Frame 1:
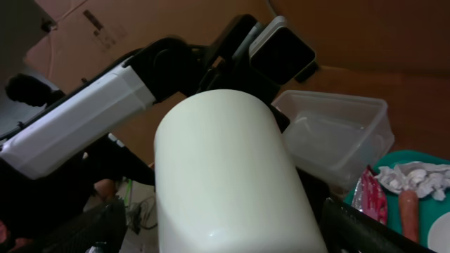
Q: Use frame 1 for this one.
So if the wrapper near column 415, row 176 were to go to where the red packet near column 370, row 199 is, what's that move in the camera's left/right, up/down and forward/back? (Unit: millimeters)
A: Left by 60 mm / down by 46 mm / forward by 24 mm
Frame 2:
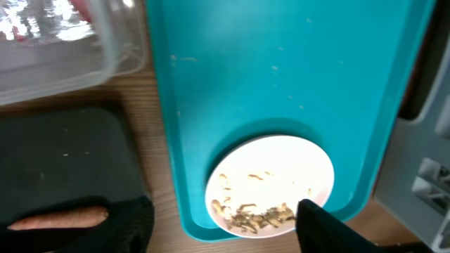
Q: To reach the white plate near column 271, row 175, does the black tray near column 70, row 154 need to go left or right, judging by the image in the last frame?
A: Right
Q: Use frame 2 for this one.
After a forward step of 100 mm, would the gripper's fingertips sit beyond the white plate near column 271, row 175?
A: No
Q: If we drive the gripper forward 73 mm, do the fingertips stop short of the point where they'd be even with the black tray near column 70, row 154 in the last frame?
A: Yes
